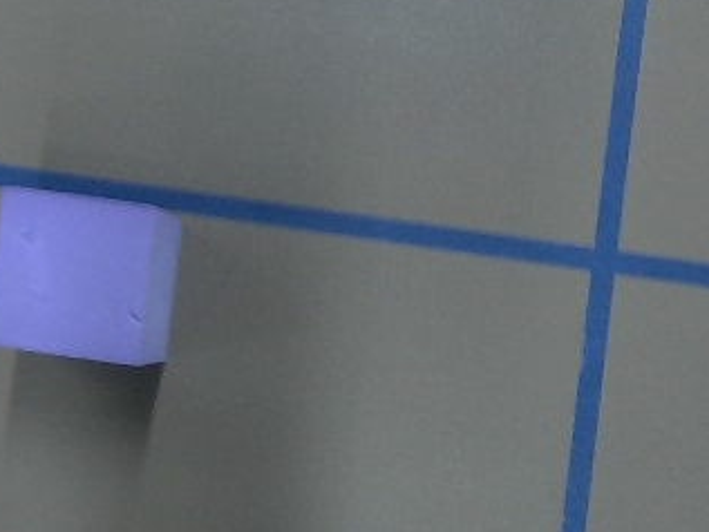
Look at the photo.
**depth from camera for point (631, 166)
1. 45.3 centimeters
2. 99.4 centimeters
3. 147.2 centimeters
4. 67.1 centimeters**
1

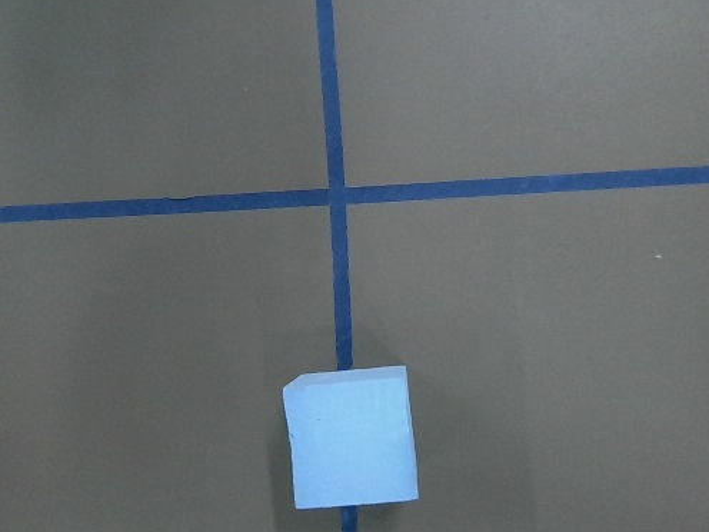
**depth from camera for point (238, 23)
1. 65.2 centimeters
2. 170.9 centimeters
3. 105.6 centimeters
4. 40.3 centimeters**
4

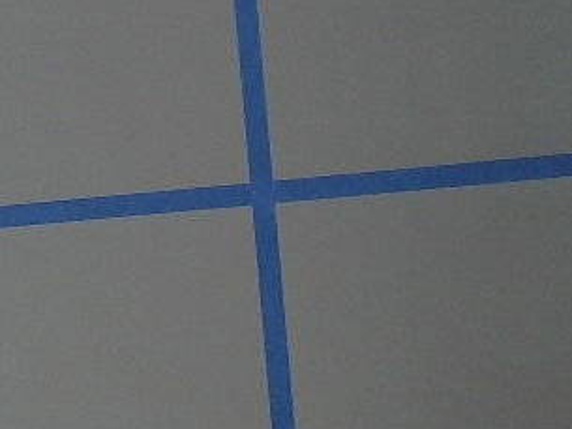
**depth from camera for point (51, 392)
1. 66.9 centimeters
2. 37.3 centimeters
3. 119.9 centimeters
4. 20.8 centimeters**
2

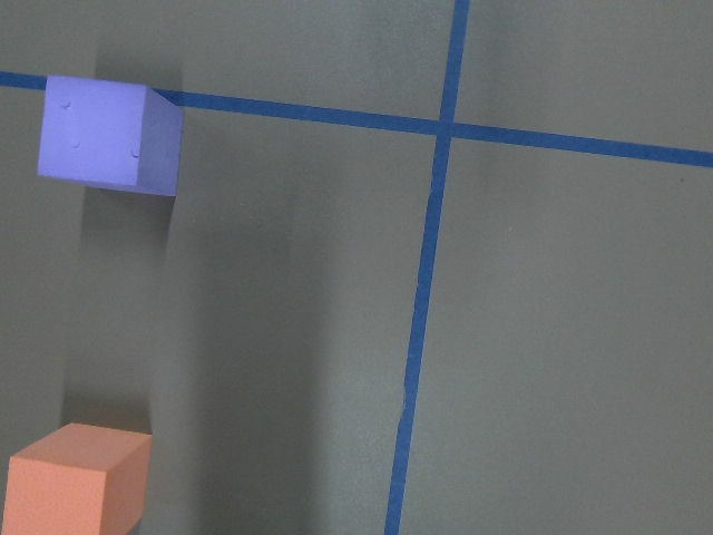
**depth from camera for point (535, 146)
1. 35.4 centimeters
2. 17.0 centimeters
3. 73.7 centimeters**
1

